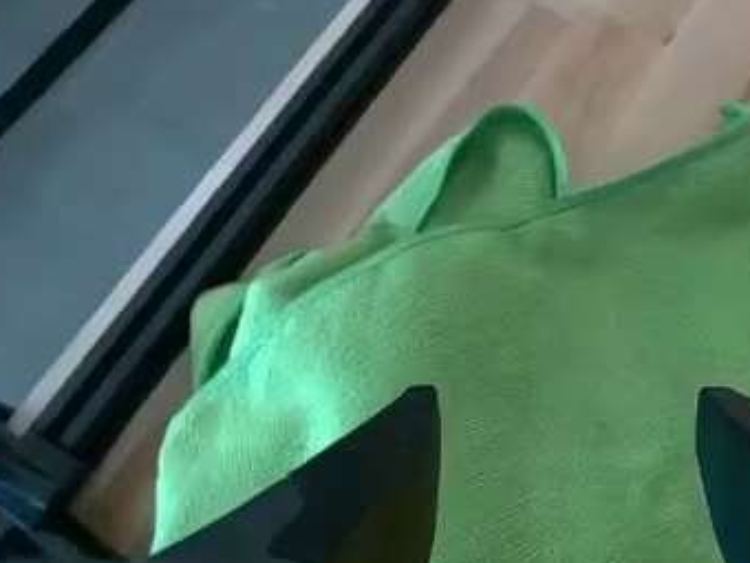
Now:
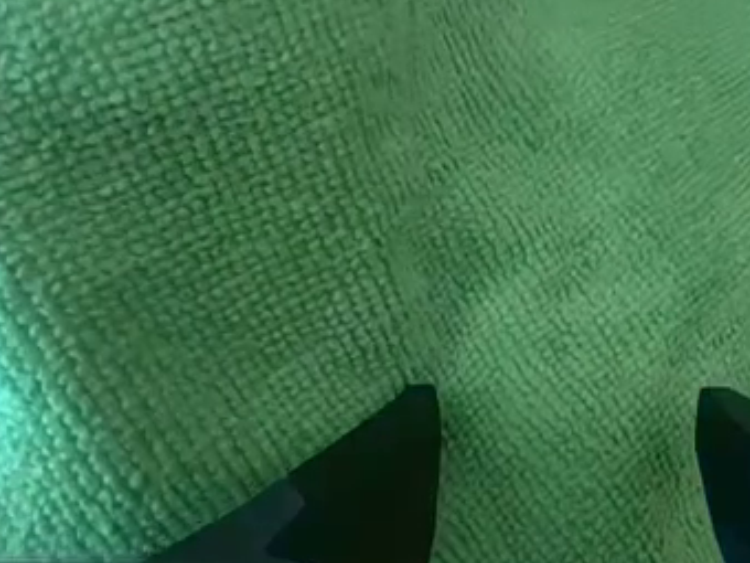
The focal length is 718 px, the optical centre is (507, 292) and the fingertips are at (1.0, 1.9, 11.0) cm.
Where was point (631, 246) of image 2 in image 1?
[636, 430]
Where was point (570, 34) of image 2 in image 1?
[605, 326]
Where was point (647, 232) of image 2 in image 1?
[645, 424]
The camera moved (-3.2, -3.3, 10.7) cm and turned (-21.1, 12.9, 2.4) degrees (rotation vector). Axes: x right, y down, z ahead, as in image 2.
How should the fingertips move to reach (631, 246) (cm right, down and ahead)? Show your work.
In image 1: (636, 430)
Lens distortion: small
With the camera's turn undone = (636, 430) rotated by (21.1, -12.9, -2.4) degrees = (471, 159)
Disparity in x = 471 - 631 = -160 px
Pixels from centre = 471 - 507 = -36 px
Depth = (focal length * move right - pixels from centre * move ahead) / disparity = (718 * (-3.2) - (-36) * 10.7) / (-160) = (-2297.6 - (-385.2)) / (-160) = -1912.4 / (-160) = 12.0 cm
Right of the camera = (x - centre x) * depth / focal length = (631 - 507) * 12.0 / 718 = 2.1 cm
Down from the camera = (y - centre y) * depth / focal length = (246 - 292) * 12.0 / 718 = -0.8 cm
From the fingertips = (right, down, depth) - fingertips = (2.1, -0.8, 12.0) - (1.0, 1.9, 11.0) = (1.1, -2.7, 1.0) cm
Between the fingers? no
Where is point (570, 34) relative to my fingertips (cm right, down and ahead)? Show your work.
In image 1: (605, 326)
Lens distortion: small
With the camera's turn undone = (605, 326) rotated by (21.1, -12.9, -2.4) degrees = (437, 52)
Disparity in x = 437 - 570 = -133 px
Pixels from centre = 437 - 507 = -70 px
Depth = (focal length * move right - pixels from centre * move ahead) / disparity = (718 * (-3.2) - (-70) * 10.7) / (-133) = (-2297.6 - (-749)) / (-133) = -1548.6 / (-133) = 11.6 cm
Right of the camera = (x - centre x) * depth / focal length = (570 - 507) * 11.6 / 718 = 1.0 cm
Down from the camera = (y - centre y) * depth / focal length = (34 - 292) * 11.6 / 718 = -4.2 cm
From the fingertips = (right, down, depth) - fingertips = (1.0, -4.2, 11.6) - (1.0, 1.9, 11.0) = (0.0, -6.1, 0.6) cm
Between the fingers? no
